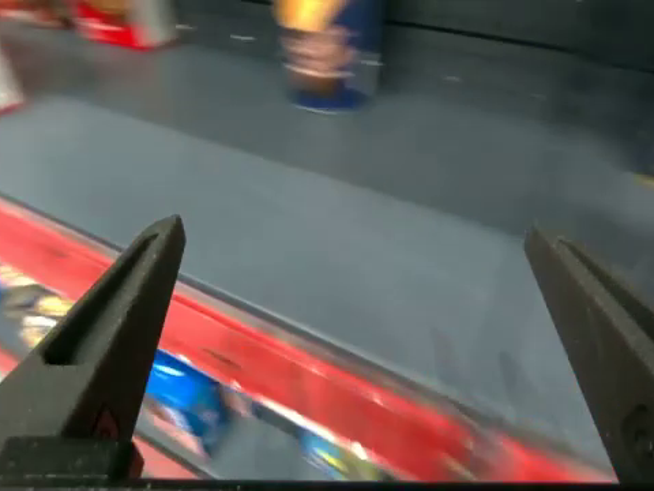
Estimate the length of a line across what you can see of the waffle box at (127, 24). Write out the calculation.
Real size ≈ 11.6 cm
Opposite edges: (76, 24), (175, 24)
Size in the image = 175 - 76 = 99 px
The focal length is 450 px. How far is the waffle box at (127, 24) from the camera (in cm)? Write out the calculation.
Depth = focal length × real size / size in the image = 450 × 11.6 / 99 = 52.7 cm
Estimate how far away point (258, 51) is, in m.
0.494
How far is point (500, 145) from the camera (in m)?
0.395
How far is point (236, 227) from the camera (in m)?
0.311
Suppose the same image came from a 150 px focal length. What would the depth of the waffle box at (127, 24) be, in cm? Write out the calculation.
Depth = focal length × real size / size in the image = 150 × 11.6 / 99 = 17.6 cm
